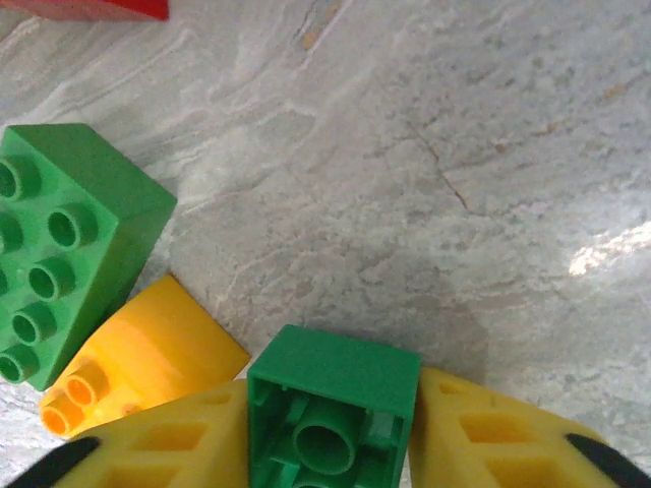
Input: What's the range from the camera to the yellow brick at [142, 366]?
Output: The yellow brick at [142, 366] sits about 9.4 cm away.
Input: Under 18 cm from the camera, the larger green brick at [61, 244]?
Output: Yes
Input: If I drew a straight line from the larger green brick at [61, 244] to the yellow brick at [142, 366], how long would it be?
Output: They're about 3.3 cm apart.
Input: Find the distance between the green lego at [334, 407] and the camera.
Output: Around 7.8 cm.
